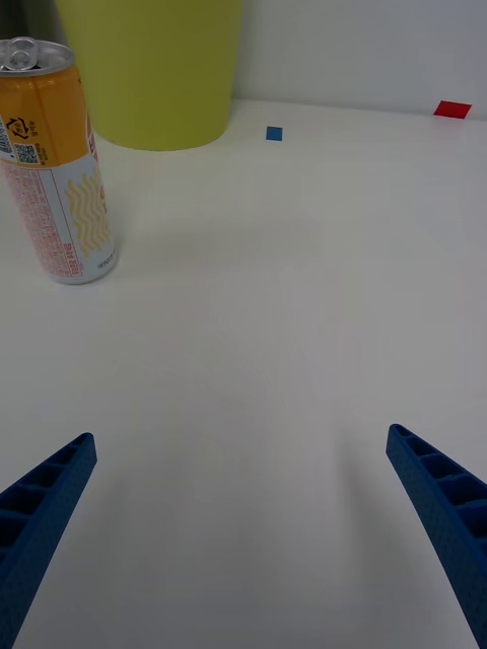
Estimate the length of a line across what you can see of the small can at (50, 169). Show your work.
Actual size ≈ 13.6 cm
Edge pixels: (26, 38), (72, 283)
Size in the image = sqrt((72 - 26)^2 + (283 - 38)^2) = 249 px
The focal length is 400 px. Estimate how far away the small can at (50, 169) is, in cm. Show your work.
Distance = focal length * actual size / size in the image = 400 * 13.6 / 249 = 21.8 cm
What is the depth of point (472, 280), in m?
0.311
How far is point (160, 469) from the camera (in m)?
0.196
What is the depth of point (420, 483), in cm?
11.7
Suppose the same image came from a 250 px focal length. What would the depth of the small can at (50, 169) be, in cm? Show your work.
Distance = focal length * actual size / size in the image = 250 * 13.6 / 249 = 13.7 cm
